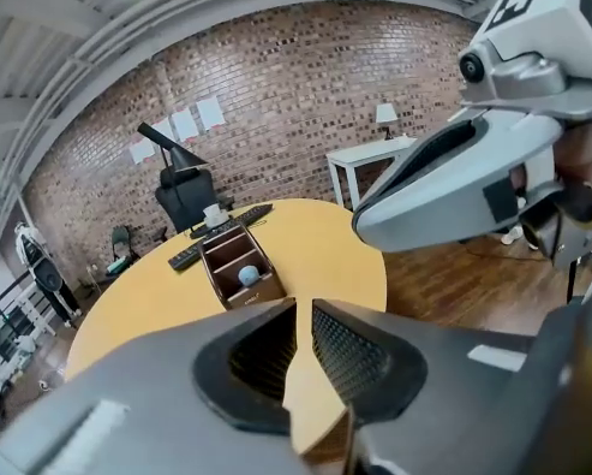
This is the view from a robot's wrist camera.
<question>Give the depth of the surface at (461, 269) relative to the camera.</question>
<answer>Estimated at 105 centimeters.</answer>
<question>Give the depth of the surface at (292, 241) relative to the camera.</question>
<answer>Estimated at 51 centimeters.</answer>
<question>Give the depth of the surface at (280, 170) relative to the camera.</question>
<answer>Estimated at 178 centimeters.</answer>
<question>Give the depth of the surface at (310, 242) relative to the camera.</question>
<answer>Estimated at 47 centimeters.</answer>
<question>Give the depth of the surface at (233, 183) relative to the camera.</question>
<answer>Estimated at 179 centimeters.</answer>
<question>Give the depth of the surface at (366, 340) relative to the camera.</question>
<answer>Estimated at 7 centimeters.</answer>
